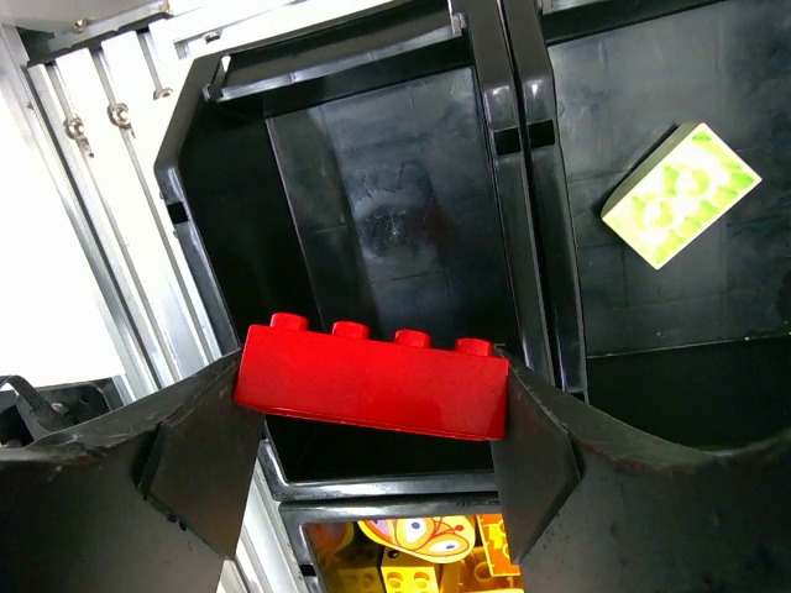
1. In which direction and by how much should the end effector translate sideways to align with the single lime green brick @ (680, 195)?
A: right 12 centimeters
B: left 12 centimeters
A
2. How far from the tips of my gripper is the red brick @ (370, 379)? No need to be exact.
4 centimeters
3. Distance the end effector must still advance to draw even with the single lime green brick @ (680, 195)?
A: 3 centimeters
B: 7 centimeters
C: 14 centimeters
B
